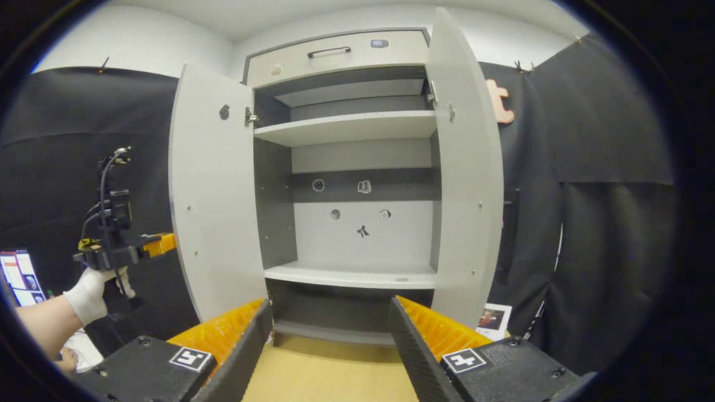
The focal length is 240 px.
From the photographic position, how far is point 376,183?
0.825 m

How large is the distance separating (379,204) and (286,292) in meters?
0.517

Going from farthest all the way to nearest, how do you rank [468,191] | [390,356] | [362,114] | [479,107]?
[390,356] > [362,114] > [468,191] > [479,107]

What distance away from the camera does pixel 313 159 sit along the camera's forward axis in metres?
0.843

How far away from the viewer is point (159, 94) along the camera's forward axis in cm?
75.4

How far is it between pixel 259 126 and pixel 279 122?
0.468ft

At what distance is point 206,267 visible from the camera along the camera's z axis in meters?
0.367

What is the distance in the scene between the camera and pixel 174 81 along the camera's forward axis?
819 millimetres

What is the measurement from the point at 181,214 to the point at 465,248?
0.478 m

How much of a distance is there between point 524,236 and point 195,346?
1.248 m

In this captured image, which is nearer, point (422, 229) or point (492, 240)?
point (492, 240)

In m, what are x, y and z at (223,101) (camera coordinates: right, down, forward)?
(-0.304, -0.274, 0.430)

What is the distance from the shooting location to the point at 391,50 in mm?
479

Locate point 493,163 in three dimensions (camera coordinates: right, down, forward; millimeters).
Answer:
(154, -50, 227)

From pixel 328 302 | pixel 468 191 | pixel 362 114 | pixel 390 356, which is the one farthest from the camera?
pixel 328 302

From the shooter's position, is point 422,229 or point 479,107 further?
point 422,229

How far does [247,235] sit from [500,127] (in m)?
1.170

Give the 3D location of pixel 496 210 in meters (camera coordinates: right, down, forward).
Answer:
(0.160, 0.009, 0.231)

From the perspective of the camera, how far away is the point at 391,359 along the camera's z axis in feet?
2.016

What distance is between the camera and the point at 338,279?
60.5cm

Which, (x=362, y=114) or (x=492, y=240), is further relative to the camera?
(x=362, y=114)

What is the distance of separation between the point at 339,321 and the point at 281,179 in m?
0.601

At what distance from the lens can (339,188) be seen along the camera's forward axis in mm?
853
